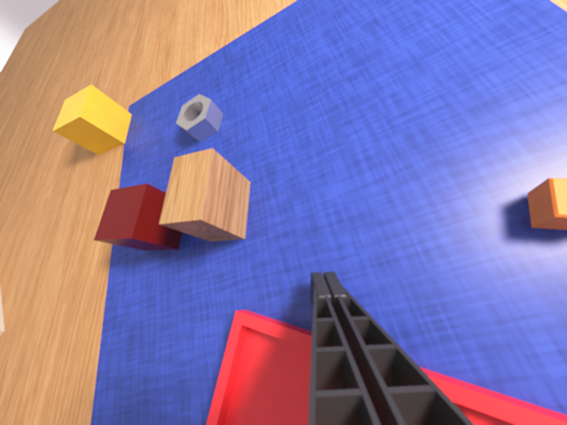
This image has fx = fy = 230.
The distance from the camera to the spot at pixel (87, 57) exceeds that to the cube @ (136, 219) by 0.304 m.
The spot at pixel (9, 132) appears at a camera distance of 0.498 m.
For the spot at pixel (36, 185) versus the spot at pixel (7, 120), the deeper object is the spot at pixel (7, 120).
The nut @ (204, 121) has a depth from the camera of 0.217 m.
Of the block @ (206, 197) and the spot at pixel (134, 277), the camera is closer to the block @ (206, 197).
